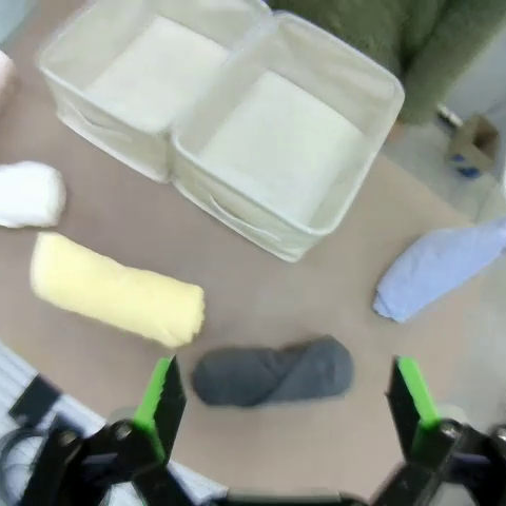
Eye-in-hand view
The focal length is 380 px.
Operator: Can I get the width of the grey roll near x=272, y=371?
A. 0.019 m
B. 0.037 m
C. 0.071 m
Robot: C.
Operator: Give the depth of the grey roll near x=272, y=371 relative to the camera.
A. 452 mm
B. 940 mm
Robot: A.
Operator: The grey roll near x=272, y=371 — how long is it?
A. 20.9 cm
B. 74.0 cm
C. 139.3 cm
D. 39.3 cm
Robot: A.
